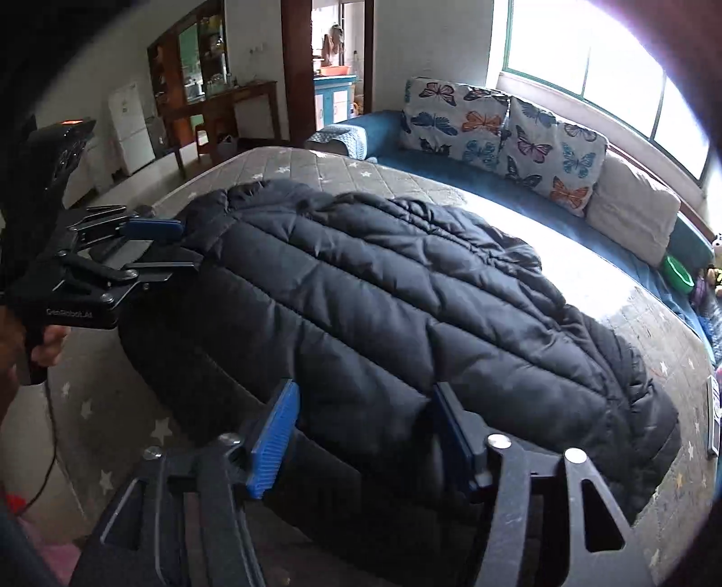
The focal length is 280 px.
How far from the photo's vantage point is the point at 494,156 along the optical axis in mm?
1055

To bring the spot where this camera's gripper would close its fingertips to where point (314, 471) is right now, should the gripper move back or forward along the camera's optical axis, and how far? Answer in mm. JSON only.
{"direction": "back", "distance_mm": 31}

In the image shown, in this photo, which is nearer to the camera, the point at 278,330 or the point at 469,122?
the point at 278,330

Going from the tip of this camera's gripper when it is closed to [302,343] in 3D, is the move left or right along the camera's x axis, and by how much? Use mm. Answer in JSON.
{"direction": "left", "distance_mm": 31}

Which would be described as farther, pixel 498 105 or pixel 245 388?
pixel 498 105

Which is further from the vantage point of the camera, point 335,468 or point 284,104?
point 284,104

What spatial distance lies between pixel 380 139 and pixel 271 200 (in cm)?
108.8

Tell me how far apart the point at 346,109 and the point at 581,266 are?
2756mm

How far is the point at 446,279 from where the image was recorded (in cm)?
15.6

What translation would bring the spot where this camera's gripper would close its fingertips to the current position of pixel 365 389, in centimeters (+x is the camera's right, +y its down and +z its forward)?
(0.0, -0.2, -1.4)

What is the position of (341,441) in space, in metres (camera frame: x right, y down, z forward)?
(-0.009, 0.053, 0.104)

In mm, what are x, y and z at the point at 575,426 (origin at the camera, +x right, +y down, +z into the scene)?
(99, 54, 93)

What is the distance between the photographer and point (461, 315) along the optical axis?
0.137 metres

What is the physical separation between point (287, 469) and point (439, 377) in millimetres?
77

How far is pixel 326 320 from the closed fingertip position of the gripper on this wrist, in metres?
0.038

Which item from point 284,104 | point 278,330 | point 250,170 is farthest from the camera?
point 284,104

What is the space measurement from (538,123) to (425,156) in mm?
588

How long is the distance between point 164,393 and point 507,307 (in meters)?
0.212

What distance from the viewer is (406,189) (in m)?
0.347

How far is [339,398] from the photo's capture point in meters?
0.114

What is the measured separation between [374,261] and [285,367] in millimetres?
82

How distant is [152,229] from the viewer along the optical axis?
17.7 cm

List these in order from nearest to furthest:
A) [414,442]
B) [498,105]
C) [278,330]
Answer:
[414,442]
[278,330]
[498,105]

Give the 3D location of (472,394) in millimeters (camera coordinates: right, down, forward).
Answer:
(48, 37, 111)

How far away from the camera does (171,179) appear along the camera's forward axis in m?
1.938

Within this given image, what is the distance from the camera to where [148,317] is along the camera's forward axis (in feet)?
0.516

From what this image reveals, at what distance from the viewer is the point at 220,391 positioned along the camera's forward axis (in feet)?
0.417
